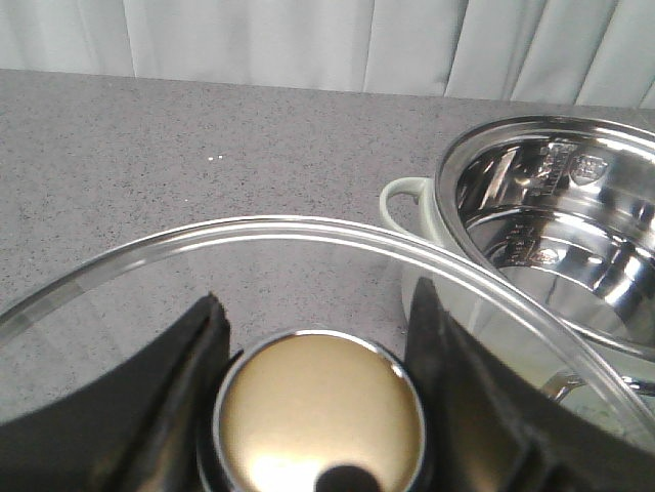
How much distance separates the camera from the surface at (335,292)?
43.9 cm
Using depth, how far is the surface at (43,33) from the surface at (287,408)?
73.1 cm
What's the range from the camera to the surface at (205,99)?
67.2 cm
